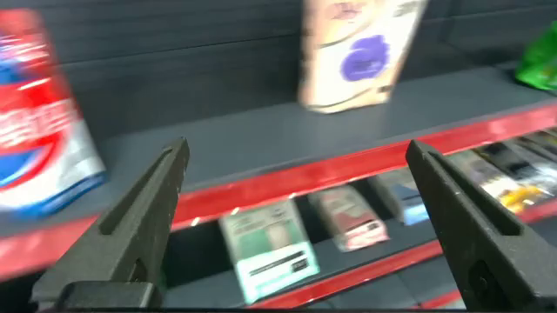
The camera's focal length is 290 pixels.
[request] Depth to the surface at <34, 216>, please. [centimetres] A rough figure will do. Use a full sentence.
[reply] The surface at <34, 216> lies at roughly 35 centimetres from the camera.
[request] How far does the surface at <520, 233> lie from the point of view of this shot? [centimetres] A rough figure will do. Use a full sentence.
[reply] From where the picture was taken, the surface at <520, 233> is about 8 centimetres away.
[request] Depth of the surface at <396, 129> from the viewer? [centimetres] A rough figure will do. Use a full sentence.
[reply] In this image, the depth of the surface at <396, 129> is roughly 42 centimetres.
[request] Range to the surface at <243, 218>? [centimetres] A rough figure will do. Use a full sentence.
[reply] The camera is separated from the surface at <243, 218> by 70 centimetres.
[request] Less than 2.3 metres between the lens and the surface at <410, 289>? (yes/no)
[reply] yes
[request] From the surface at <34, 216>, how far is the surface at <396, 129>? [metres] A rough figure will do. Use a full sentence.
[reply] Taking depth into account, the surface at <34, 216> and the surface at <396, 129> are 0.49 metres apart.
